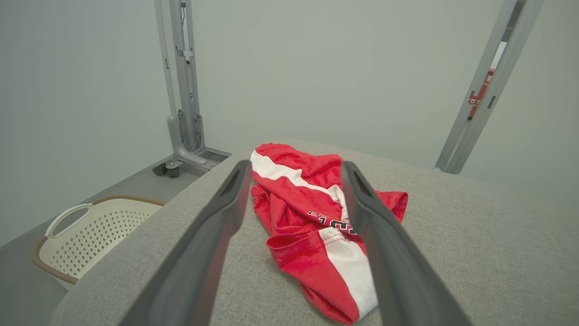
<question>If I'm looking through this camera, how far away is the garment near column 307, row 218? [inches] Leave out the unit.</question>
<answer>11.1</answer>
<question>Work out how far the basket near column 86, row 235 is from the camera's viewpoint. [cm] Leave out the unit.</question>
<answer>57.4</answer>
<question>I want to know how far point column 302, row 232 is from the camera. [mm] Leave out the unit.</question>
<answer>248</answer>
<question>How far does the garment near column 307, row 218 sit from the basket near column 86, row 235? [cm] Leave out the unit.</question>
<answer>65.3</answer>
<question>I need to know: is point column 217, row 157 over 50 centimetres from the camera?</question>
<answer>yes</answer>
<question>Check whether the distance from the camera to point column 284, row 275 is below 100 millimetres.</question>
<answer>no</answer>
